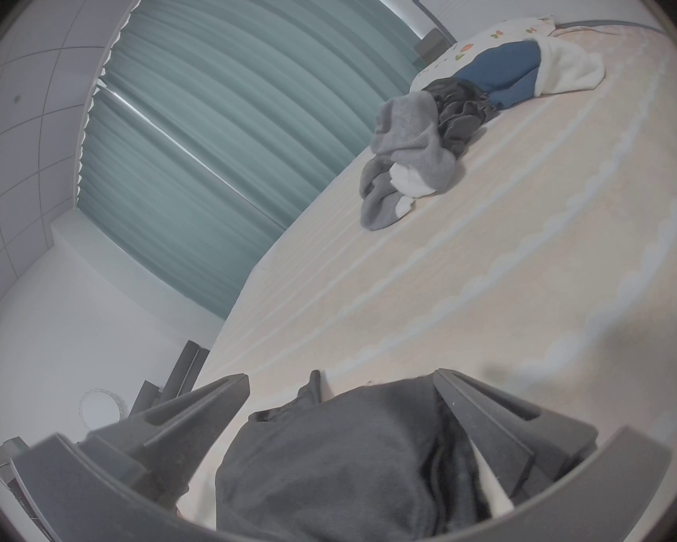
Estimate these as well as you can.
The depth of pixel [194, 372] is 1805 mm.
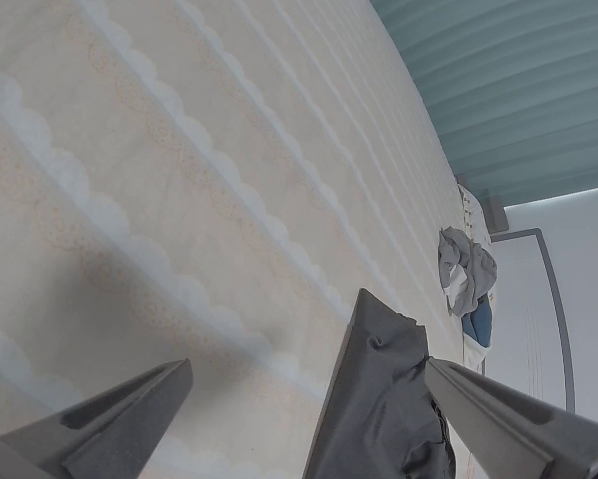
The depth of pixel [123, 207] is 111 mm.
